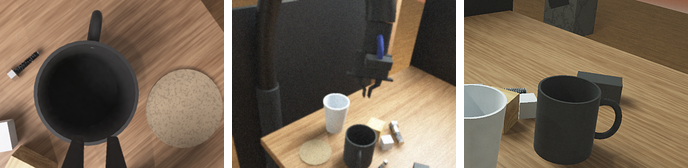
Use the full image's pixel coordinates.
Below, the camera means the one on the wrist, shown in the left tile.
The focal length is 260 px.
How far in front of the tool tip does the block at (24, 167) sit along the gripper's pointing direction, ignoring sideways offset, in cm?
13.1
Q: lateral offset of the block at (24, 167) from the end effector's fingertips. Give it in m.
0.074 to the left
